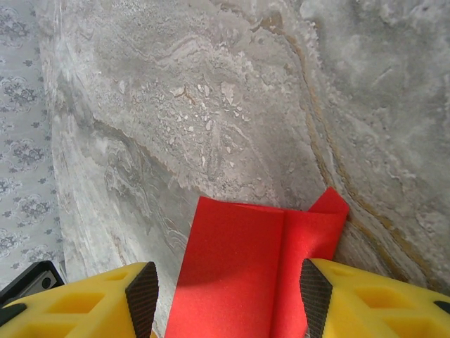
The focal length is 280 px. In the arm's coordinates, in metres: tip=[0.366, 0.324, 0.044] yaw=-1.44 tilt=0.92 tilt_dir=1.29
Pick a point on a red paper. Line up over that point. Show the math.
Red paper: pixel (238, 290)
Where the gripper would land: (278, 252)
Error right in the picture ~ -0.025 m
Error up in the picture ~ -0.027 m
Picture right, in the arm's axes = (cos(yaw), sin(yaw)) = (cos(-1.44), sin(-1.44)) = (0.130, -0.991)
Picture up, in the arm's axes = (-sin(yaw), cos(yaw)) = (0.991, 0.130)
Move = error right * picture right + error up * picture up = -0.025 * (0.130, -0.991) + (-0.027) * (0.991, 0.130) = (-0.030, 0.021) m
Goal = tip + move = (0.366, 0.324) + (-0.030, 0.021) = (0.336, 0.345) m
Distance to move = sqrt((-0.030)**2 + 0.021**2) = 0.037 m
Lined up to begin with (within 0.02 m)? 0.037 >= 0.02, so no
